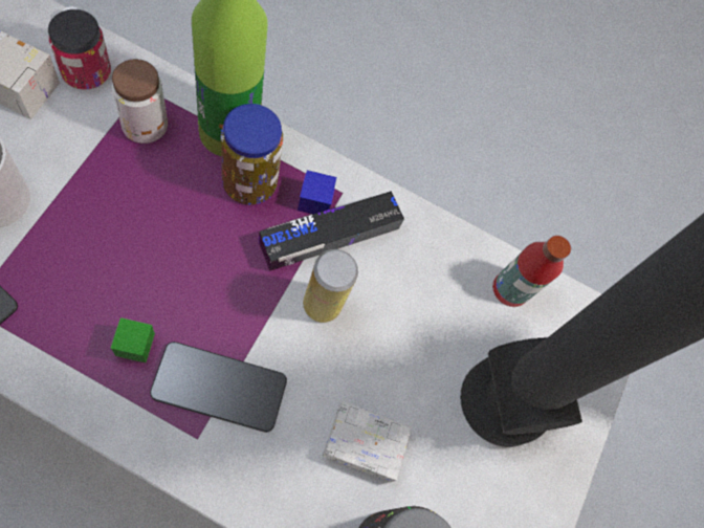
1. So how far away from us is the jar near <139, 101> in this picture? Roughly is fine. Answer in a sentence.
I'd say 0.88 meters.
2. Which lies at the greater depth: the surface at <645, 22> or the phone near <219, 387>? Tell me briefly.
The surface at <645, 22>, I'd say.
3. Do you think the surface at <490, 154> or the surface at <63, 194> is closer to the camera? Answer in a sentence.
The surface at <63, 194> is in front.
4. How far away from the viewer does the surface at <693, 17> sit? Roughly is fine. Answer in a sentence.
I'd estimate 2.34 meters.
5. Please report the distance between the lens and the surface at <518, 26>. Roughly is fine. Tell me briefly.
Estimated at 2.20 meters.
6. Work out how far the surface at <93, 279> is from the camera's viewpoint. Roughly is fine. Tell me briefly.
Looks like 0.89 meters.
